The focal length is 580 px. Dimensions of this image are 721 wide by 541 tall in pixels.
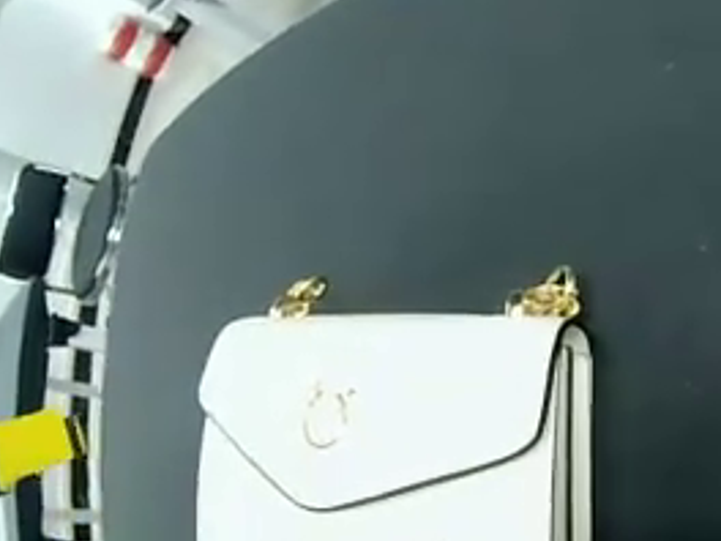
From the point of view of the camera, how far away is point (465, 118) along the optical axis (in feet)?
1.117

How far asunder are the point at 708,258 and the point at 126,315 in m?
0.609

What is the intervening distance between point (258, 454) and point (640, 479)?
0.571 ft

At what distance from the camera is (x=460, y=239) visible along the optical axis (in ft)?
1.029

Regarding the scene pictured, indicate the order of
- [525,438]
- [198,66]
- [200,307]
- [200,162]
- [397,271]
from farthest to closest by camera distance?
[198,66] > [200,162] > [200,307] > [397,271] > [525,438]

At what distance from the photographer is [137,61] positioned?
3399 mm

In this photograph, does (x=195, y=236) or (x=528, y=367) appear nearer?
(x=528, y=367)

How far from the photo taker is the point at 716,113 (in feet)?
0.751

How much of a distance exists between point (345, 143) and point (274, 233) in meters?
0.087

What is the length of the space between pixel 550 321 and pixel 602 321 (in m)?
0.052

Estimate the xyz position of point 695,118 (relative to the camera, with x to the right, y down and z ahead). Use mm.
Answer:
(152, -78, 236)

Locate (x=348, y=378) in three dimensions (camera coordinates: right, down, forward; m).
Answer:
(-0.006, 0.046, 0.252)

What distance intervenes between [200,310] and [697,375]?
0.414 metres

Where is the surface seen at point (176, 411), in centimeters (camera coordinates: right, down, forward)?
(-17.6, 11.6, 50.2)

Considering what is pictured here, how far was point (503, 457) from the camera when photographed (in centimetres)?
19.3

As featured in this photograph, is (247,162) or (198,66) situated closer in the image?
(247,162)

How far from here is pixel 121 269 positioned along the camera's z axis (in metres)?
0.698

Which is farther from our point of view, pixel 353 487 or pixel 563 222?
pixel 563 222

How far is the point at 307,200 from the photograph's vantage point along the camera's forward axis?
0.428 meters

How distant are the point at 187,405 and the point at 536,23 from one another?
40.2 centimetres

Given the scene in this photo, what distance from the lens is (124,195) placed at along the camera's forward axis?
1.498 metres

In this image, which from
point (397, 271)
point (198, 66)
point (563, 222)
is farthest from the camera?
point (198, 66)

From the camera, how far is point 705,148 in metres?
0.228
